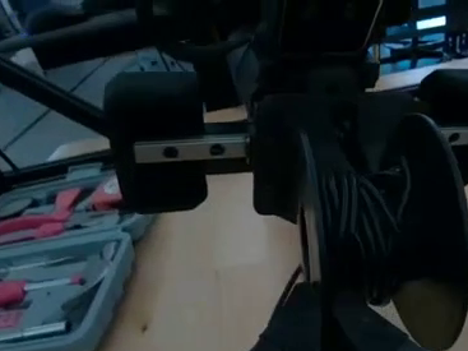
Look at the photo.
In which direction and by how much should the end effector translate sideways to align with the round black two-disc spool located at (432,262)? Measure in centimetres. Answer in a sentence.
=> The TCP must translate sideways to align with the round black two-disc spool located at (432,262), by 3.3 cm to the right.
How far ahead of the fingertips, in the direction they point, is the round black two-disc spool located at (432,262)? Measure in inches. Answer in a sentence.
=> Along the tool axis, the round black two-disc spool located at (432,262) sits beyond the tool tip by 0.6 in.
